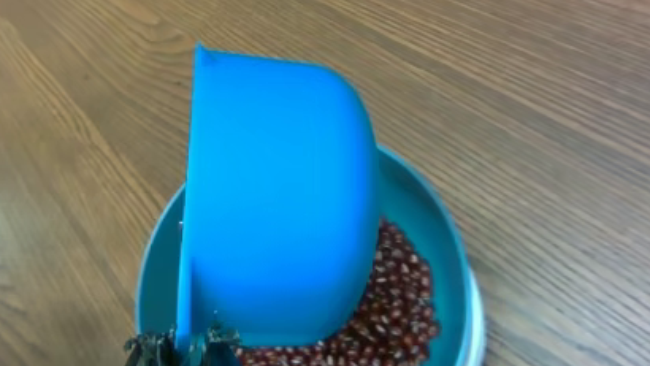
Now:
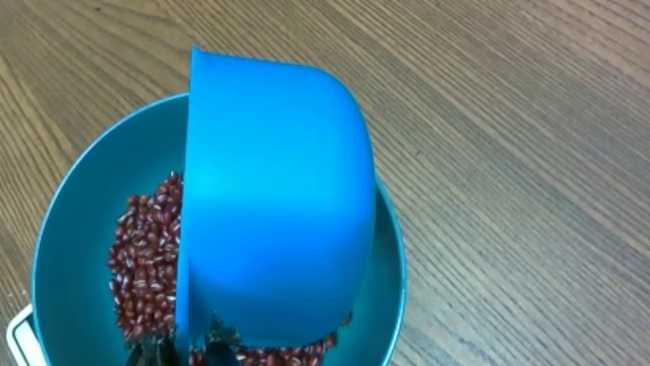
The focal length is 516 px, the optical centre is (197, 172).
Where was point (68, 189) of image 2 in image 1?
[160, 235]
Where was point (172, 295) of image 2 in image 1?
hidden
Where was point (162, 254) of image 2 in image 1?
hidden
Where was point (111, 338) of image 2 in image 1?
out of view
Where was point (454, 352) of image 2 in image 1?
[573, 361]
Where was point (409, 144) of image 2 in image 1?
[487, 153]
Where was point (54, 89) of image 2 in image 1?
[150, 159]
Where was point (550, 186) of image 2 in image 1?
out of view
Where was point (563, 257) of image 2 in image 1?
out of view
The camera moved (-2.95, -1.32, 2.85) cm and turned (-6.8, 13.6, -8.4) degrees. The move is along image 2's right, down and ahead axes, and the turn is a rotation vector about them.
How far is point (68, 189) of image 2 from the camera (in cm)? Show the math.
Same point in image 1: (160, 235)
Lens distortion: small
Corrected for the turn = (160, 235) rotated by (6.8, -13.6, 8.4) degrees = (29, 159)
Parallax in x = 29 - 68 = -39 px
Pixels from centre = 29 - 197 = -168 px
Depth = (focal length · move right - pixels from centre · move ahead) / parallax = (516 · (-2.95) - (-168) · 2.85) / (-39) = (-1522.2 - (-478.8)) / (-39) = -1043.4 / (-39) = 26.8 cm
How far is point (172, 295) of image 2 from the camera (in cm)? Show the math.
Same point in image 1: hidden, so can't triangulate
Depth ≈ 27.7 cm
